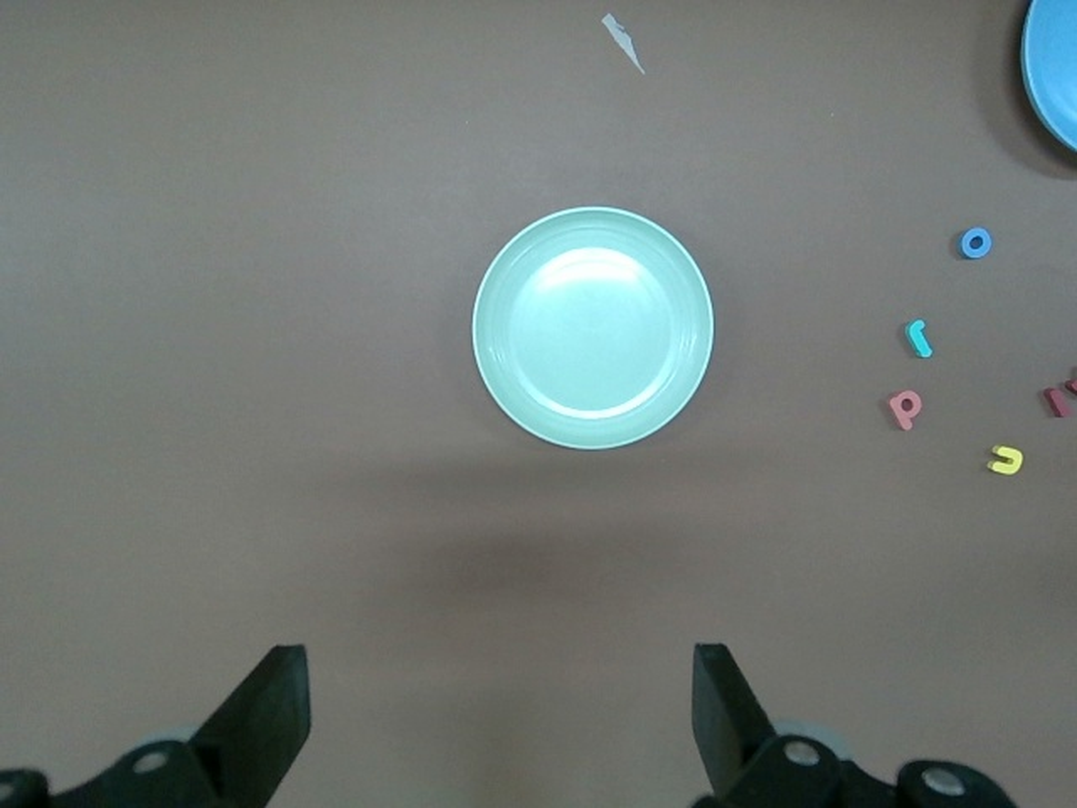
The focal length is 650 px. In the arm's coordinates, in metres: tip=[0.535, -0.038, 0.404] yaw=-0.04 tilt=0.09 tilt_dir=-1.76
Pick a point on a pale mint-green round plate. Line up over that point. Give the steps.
Pale mint-green round plate: at (593, 327)
Where the gripper would land: (538, 402)
Offset right in the picture: about 0.049 m
Offset up in the picture: about 0.062 m
Picture right, in the arm's axes = (cos(yaw), sin(yaw)) = (cos(-0.04), sin(-0.04)) = (0.999, -0.040)
Picture up, in the arm's axes = (-sin(yaw), cos(yaw)) = (0.040, 0.999)
Move = offset right * picture right + offset up * picture up = 0.049 * (0.999, -0.040) + 0.062 * (0.040, 0.999) = (0.051, 0.060) m
New position = tip + move = (0.535, -0.038) + (0.051, 0.060) = (0.586, 0.022) m
Distance to move = sqrt(0.051^2 + 0.060^2) = 0.079 m
Lined up before moving (within 0.02 m)? 0.079 >= 0.02, so no
